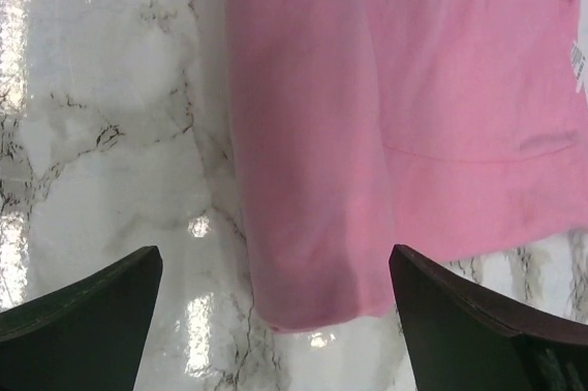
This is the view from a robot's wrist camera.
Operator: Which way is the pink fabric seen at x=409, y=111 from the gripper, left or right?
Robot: Right
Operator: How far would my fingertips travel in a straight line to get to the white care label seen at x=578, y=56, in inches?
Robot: 11.2in
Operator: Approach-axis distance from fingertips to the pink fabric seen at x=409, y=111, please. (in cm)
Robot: 11.5cm
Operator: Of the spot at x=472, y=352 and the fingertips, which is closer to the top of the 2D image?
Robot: The fingertips
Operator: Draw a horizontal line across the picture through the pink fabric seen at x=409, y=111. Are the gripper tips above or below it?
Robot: Below
